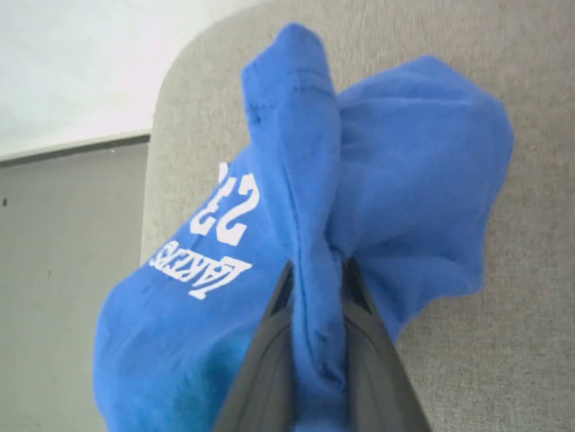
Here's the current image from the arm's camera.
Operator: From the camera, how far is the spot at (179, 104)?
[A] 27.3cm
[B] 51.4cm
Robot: A
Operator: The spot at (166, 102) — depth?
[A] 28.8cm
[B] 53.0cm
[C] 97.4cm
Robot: A
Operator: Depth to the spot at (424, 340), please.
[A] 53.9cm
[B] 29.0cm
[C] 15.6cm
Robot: C
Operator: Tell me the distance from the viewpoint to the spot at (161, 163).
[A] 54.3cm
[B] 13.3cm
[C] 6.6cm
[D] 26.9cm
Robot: D
